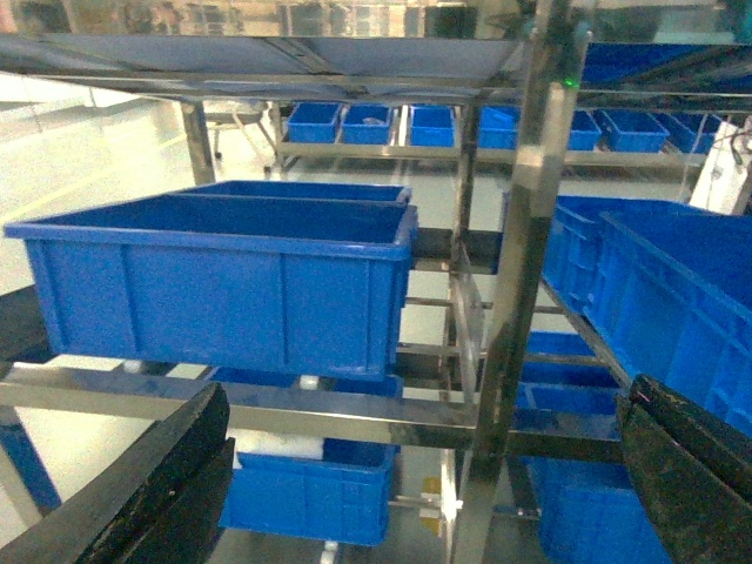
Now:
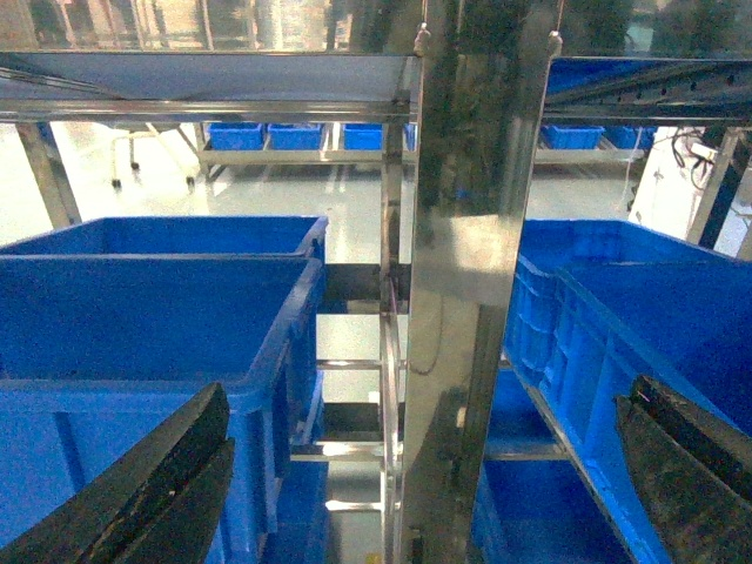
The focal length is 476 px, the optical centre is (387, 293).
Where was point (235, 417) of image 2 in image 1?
[385, 261]
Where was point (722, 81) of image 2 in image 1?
[714, 61]
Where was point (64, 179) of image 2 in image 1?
[206, 146]
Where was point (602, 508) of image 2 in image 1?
[624, 378]
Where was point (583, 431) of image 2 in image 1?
[614, 330]
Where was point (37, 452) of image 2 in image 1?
[262, 282]
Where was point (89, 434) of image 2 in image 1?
[295, 271]
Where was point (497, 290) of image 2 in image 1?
[558, 151]
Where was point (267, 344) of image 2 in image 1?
[397, 234]
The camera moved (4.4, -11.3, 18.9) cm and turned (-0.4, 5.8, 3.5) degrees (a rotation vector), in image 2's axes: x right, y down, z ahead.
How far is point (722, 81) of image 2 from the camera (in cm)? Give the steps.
Same point in image 1: (714, 61)
Lens distortion: small
With the camera's turn undone = (714, 61) rotated by (0.4, -5.8, -3.5) degrees = (635, 54)
Shift in x = 635 - 722 = -87 px
Pixels from centre = 635 - 387 = 248 px
Depth = (focal length × move right - pixels from centre × move ahead) / shift = (476 × 4.4 - 248 × 18.9) / (-87) = (2094.4 - 4687.2) / (-87) = -2592.8 / (-87) = 29.8 cm
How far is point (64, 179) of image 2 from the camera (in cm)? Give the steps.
Same point in image 1: (206, 146)
Lens distortion: small
With the camera's turn undone = (206, 146) rotated by (0.4, -5.8, -3.5) degrees = (139, 149)
Shift in x = 139 - 64 = 75 px
Pixels from centre = 139 - 387 = -248 px
Depth = (focal length × move right - pixels from centre × move ahead) / shift = (476 × 4.4 - (-248) × 18.9) / 75 = (2094.4 - (-4687.2)) / 75 = 6781.6 / 75 = 90.4 cm
